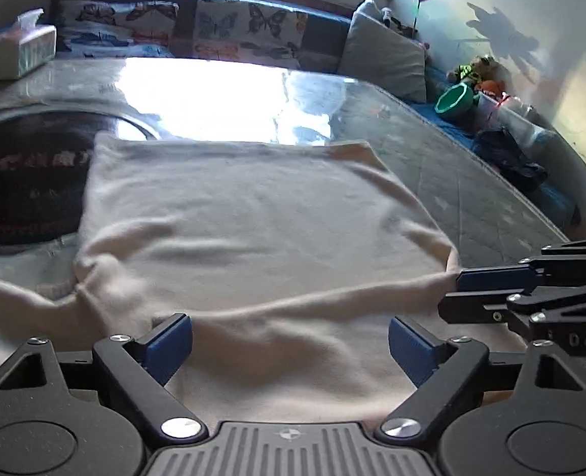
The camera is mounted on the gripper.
Tell me how far into the scene the cream knitted sweater seen at 259,222 sits, measured from the camera. Give it in centimeters.
~27.2 cm

Could you estimate how far the round black inset hotplate seen at 6,187 is from the camera? Give it in centimeters.
~23.6 cm

Between point 227,265 and point 423,20, what's closest to the camera?
point 227,265

Check whether the distance from the camera to point 524,21 exceeds 100 cm.
yep

I'd like to know how much farther point 357,53 is than point 340,230 from where the camera is. Give it in centimeters.
~178.4 cm

Depth to point 406,79, please. Give it in centimeters.
~214.6 cm

Give the depth of point 540,360 relative to the camera. Give it in centimeters.
~7.9 cm

What is the distance between the round black inset hotplate seen at 6,187 and the cream knitted sweater seen at 259,222, measured point to point? Give it in centimeters.
~21.2 cm

